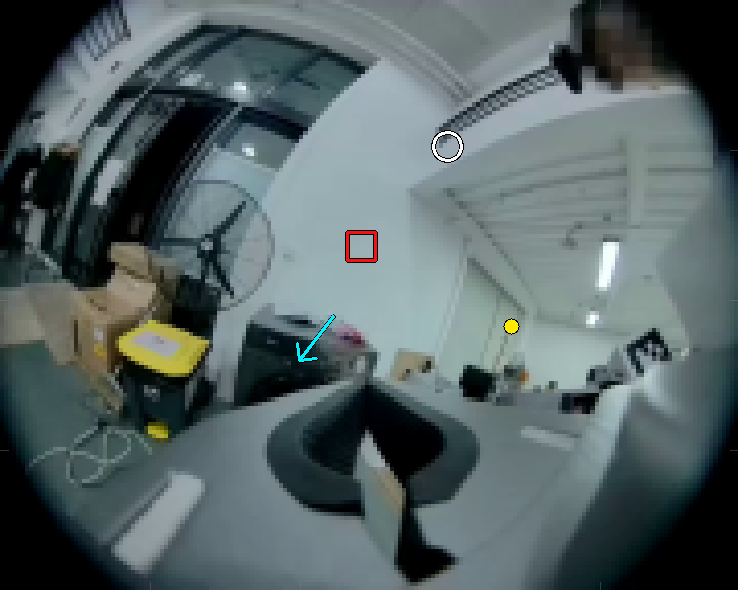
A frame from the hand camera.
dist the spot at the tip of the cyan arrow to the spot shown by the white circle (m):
2.08
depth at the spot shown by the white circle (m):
1.29
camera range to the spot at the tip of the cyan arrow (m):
0.62
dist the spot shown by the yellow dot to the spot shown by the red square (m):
4.40
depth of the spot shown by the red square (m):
1.49
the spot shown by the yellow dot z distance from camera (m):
3.62
